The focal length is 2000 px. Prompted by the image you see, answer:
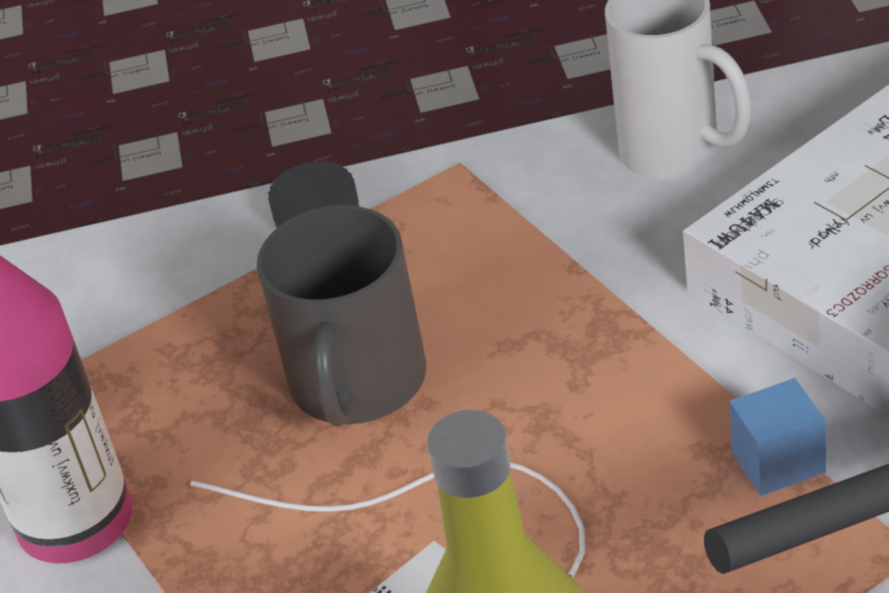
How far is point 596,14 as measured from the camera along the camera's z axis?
2794 mm

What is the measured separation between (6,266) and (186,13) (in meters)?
1.947

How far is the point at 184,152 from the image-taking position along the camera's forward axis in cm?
269.0

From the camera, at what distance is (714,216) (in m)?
1.214

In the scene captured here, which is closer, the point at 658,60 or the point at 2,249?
the point at 658,60

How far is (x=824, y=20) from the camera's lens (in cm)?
270.8

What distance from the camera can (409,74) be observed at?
275.0 cm

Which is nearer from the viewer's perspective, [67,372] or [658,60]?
[67,372]

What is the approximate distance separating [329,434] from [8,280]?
9.38 inches

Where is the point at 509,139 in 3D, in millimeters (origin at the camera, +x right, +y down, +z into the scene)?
(45, -109, 1381)

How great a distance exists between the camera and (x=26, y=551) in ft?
3.785

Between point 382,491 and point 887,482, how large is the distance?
0.323 metres

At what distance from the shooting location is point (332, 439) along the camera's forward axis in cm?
118.8

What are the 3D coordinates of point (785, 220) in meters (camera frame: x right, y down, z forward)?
(0.206, -0.046, 1.202)

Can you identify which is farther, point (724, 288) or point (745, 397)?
point (724, 288)

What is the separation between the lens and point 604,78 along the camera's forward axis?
8.799 feet

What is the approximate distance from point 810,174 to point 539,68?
4.958 ft
